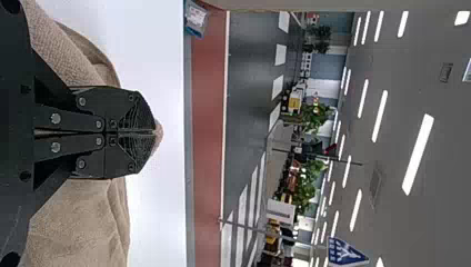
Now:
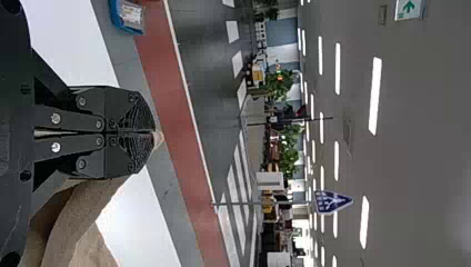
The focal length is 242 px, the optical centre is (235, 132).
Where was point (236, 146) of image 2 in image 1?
[255, 167]
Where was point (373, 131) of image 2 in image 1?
[407, 191]
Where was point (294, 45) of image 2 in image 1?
[337, 82]
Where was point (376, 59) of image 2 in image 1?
[427, 116]
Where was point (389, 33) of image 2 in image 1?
[449, 93]
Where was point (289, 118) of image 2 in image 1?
[314, 153]
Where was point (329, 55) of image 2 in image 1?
[373, 100]
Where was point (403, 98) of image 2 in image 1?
[452, 165]
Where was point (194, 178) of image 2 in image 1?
[209, 189]
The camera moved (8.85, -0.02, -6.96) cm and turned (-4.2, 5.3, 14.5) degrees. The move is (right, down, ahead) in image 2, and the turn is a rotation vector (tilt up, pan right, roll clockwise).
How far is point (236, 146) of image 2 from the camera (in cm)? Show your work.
Same point in image 1: (255, 167)
Lens distortion: small
With the camera's turn undone = (255, 167) rotated by (4.2, -5.3, -14.5) degrees = (239, 146)
Parallax in x = 239 - 236 = 3 px, too small to triangulate
Estimated depth ≈ 596.7 cm
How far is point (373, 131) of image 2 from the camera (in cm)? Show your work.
Same point in image 1: (407, 191)
Lens distortion: small
With the camera's turn undone = (407, 191) rotated by (4.2, -5.3, -14.5) degrees = (381, 131)
Parallax in x = 381 - 373 = 8 px, too small to triangulate
Estimated depth ≈ 401.7 cm
